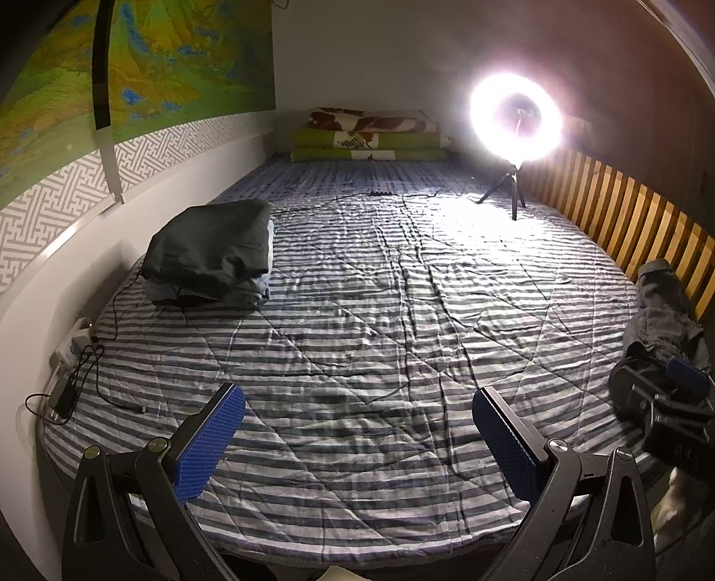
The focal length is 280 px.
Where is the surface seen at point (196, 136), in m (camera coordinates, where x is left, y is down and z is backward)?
(0.640, -0.643, -0.781)

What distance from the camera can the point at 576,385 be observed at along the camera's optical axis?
31.0 cm

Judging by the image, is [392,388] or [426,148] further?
[426,148]

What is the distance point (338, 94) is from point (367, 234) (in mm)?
1519

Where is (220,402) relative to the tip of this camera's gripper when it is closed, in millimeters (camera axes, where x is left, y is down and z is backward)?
(55, 5, 38)

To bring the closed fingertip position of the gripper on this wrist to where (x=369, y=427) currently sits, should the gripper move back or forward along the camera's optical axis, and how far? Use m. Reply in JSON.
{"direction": "forward", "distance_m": 0.170}

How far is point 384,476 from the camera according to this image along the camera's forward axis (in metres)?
0.253

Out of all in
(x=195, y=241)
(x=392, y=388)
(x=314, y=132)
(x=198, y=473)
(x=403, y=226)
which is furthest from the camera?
(x=314, y=132)

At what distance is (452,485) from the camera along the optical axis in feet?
0.780

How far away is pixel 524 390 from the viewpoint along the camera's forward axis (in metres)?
0.318

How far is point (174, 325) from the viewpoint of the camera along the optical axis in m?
0.434

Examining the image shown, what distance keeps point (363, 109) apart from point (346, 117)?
0.366m

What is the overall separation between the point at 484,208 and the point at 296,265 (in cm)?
63.8

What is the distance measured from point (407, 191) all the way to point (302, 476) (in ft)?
3.045

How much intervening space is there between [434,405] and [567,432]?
0.651ft

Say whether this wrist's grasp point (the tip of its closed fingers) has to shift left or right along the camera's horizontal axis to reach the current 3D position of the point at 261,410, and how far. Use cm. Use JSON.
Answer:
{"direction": "left", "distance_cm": 12.9}

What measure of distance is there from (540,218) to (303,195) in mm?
871

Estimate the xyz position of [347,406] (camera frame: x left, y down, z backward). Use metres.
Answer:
(0.017, 0.130, -0.322)

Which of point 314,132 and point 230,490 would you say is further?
point 314,132

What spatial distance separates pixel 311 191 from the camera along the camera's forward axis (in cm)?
99.5

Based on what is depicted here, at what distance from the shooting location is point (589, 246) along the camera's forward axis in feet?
2.103

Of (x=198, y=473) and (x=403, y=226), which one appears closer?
(x=198, y=473)

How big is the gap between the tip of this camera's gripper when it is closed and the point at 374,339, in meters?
0.280

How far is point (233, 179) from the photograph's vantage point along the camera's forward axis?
121.8 centimetres

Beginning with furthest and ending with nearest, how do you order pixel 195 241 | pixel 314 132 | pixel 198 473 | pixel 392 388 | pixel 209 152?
pixel 314 132 > pixel 209 152 > pixel 195 241 > pixel 392 388 > pixel 198 473

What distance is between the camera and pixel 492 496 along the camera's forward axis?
217 mm

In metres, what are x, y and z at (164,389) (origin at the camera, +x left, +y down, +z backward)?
(0.304, 0.134, -0.329)
